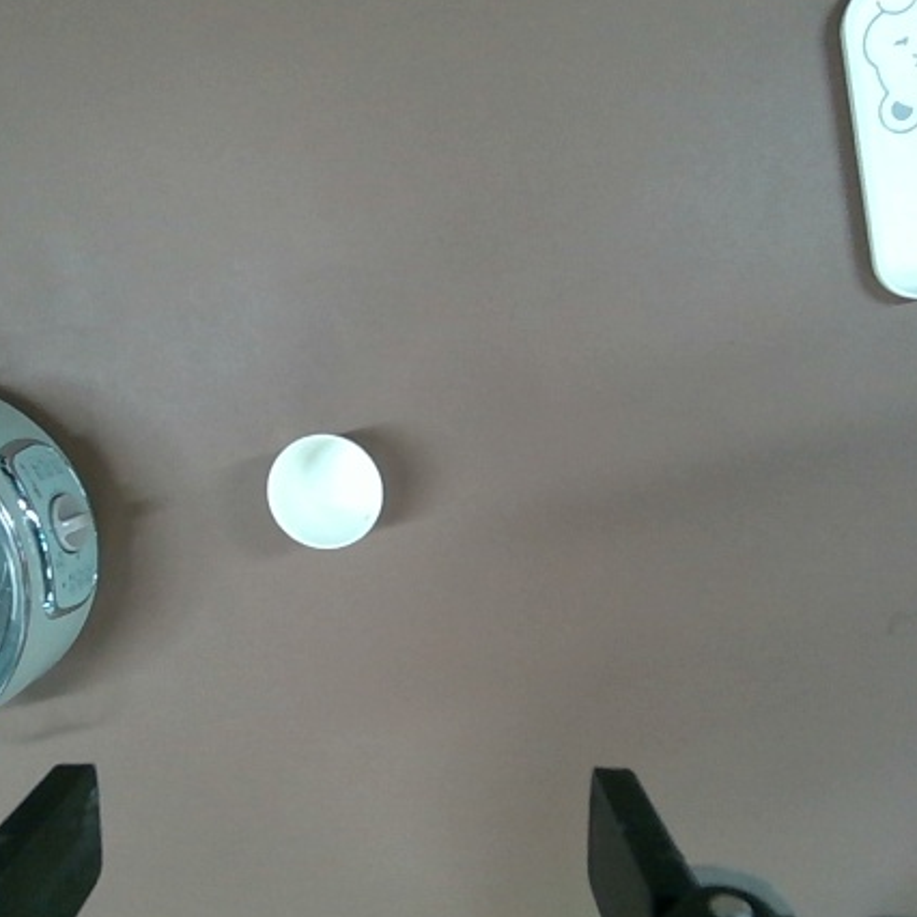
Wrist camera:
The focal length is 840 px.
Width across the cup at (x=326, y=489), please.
about 7.8 centimeters
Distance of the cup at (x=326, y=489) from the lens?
about 57.8 centimeters
